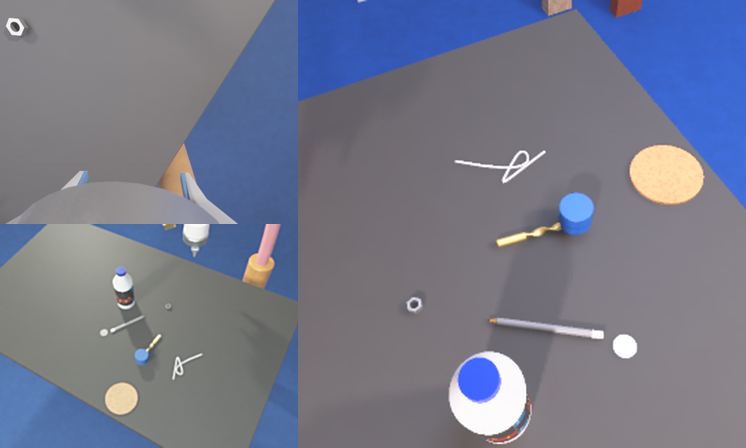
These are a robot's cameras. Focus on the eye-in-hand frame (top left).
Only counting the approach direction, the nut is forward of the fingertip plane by 13.6 cm.
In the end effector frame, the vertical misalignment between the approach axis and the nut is 8.0 cm up.
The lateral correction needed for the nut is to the left.
